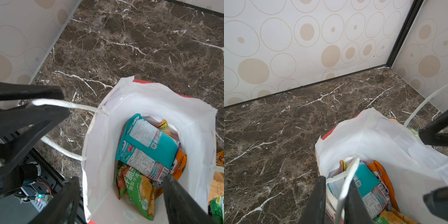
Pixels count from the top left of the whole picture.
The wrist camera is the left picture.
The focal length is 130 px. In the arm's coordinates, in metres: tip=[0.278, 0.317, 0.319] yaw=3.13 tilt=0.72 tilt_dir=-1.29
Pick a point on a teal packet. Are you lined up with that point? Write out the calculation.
Teal packet: pixel (146, 143)
Spot straight below the gripper: (144, 152)
Error right in the picture ≈ 0.007 m
Error up in the picture ≈ 0.021 m
Picture right, in the arm's axes = (cos(yaw), sin(yaw)) = (cos(3.13), sin(3.13)) = (-1.000, 0.012)
Picture up, in the arm's axes = (-sin(yaw), cos(yaw)) = (-0.012, -1.000)
Move = error right · picture right + error up · picture up = 0.007 · (-1.000, 0.012) + 0.021 · (-0.012, -1.000) = (-0.007, -0.021) m
Target = tip + move = (0.278, 0.317) + (-0.007, -0.021) = (0.271, 0.296) m
Distance to move = √((-0.007)² + (-0.021)²) = 0.022 m
Lined up (within 0.02 m)? 0.022 ≥ 0.02, so no
